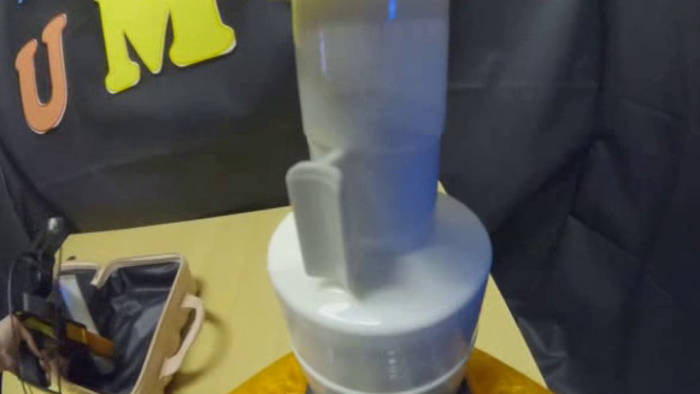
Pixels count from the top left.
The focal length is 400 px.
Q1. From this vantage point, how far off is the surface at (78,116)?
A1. Around 693 mm

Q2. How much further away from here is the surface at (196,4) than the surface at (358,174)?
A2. Around 578 mm

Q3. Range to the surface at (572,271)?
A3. Around 970 mm

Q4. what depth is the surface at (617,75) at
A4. Around 668 mm

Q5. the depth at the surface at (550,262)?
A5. Around 1049 mm

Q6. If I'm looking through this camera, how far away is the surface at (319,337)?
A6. Around 71 mm

